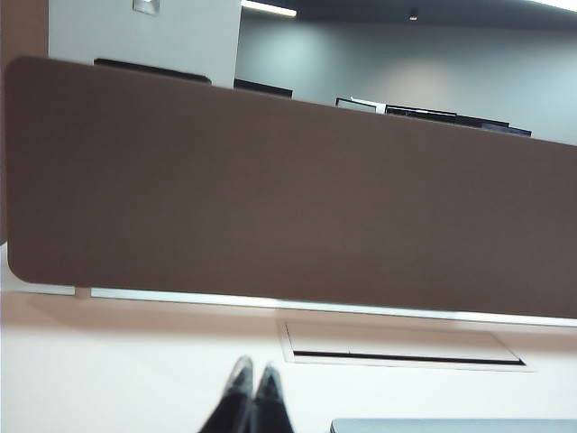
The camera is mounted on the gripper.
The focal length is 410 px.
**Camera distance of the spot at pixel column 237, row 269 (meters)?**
Approx. 0.662 meters

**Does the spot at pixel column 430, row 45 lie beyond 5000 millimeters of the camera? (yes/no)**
No

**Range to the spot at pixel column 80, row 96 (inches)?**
Approx. 21.6 inches

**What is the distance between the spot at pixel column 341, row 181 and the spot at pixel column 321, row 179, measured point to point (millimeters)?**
Approx. 32 millimeters

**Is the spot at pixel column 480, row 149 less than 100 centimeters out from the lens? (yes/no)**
Yes

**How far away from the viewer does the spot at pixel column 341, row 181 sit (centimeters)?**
Approx. 63.4 centimeters

